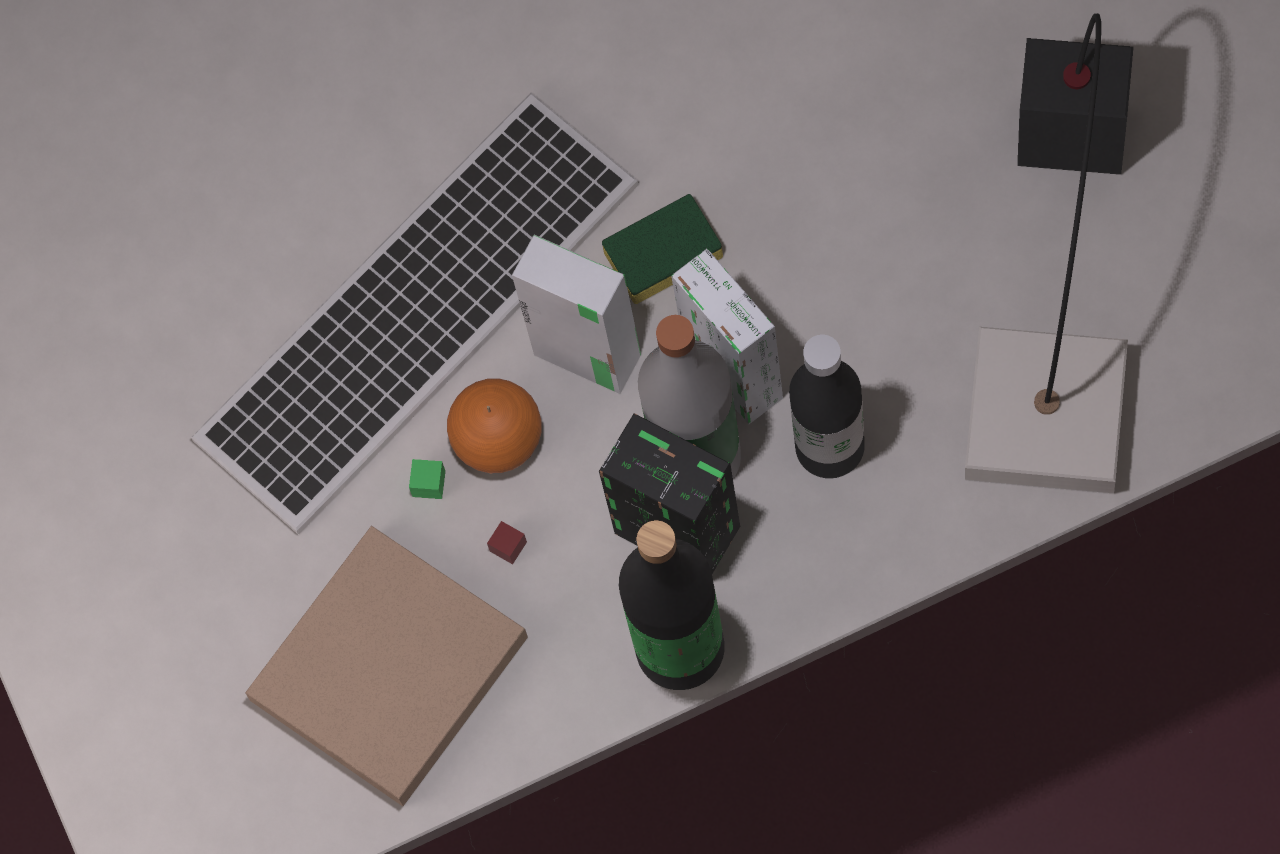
The estimated depth of the box @ (731, 332) from the camera is 10.8 ft.
The estimated depth of the bottle @ (690, 391) from the camera is 10.6 ft.
The estimated depth of point (299, 623) from the camera is 11.2 ft.
The estimated depth of point (615, 562) from the camera is 11.3 ft.
The estimated depth of point (353, 719) from the camera is 11.1 ft.
The estimated depth of point (688, 200) from the camera is 11.5 ft.
